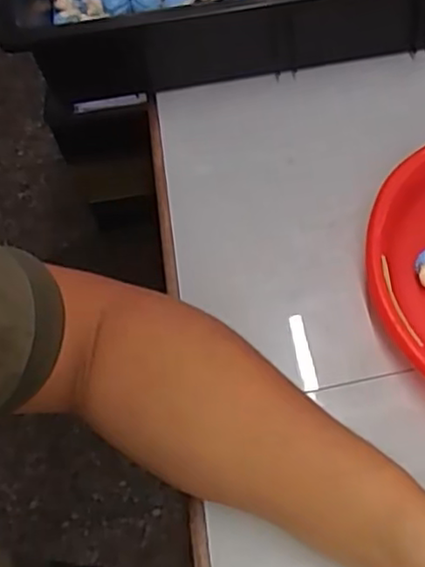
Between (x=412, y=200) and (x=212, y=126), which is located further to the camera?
(x=212, y=126)

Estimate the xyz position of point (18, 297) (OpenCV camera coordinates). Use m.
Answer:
(-0.101, 0.005, 0.374)

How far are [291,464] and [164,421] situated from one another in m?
0.072

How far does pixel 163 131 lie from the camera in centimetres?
57.0

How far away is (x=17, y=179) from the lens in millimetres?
1536

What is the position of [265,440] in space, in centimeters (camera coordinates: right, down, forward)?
(2.9, 8.1, 35.7)

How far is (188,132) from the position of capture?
56.8cm

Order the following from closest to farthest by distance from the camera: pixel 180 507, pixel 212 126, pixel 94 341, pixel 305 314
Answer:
pixel 94 341 → pixel 305 314 → pixel 212 126 → pixel 180 507

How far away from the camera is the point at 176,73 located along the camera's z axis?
58.1 cm

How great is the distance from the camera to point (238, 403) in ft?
1.207

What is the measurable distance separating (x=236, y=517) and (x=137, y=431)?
7.9 centimetres

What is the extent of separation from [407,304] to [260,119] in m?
0.215

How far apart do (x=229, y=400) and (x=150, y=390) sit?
4.4 centimetres

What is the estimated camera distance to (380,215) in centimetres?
46.5

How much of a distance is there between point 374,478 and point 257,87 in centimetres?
37.3

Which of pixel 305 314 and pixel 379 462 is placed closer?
pixel 379 462

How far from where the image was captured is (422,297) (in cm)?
46.0

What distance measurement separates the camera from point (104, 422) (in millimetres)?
407

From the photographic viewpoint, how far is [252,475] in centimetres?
36.1

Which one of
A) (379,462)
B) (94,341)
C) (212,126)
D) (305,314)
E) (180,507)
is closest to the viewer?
(379,462)

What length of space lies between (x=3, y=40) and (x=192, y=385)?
0.319 meters

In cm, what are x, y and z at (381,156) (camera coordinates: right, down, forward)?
(13.9, -10.5, 52.6)

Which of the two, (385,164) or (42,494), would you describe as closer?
(385,164)
